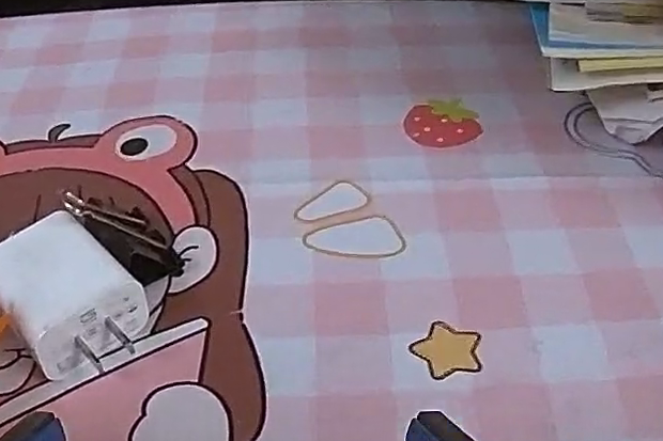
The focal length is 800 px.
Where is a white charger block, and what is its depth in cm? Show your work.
Location: (59, 285)
Edges: (24, 228), (110, 356)
Size in pixels = √((110 - 24)² + (356 - 228)²) = 154 px
True size ≈ 5.7 cm
Distance from the camera = focal length · true size / size in pixels = 800 · 5.7 / 154 = 29.6 cm
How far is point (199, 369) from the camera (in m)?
0.272
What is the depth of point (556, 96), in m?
0.380
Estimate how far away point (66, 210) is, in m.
0.300
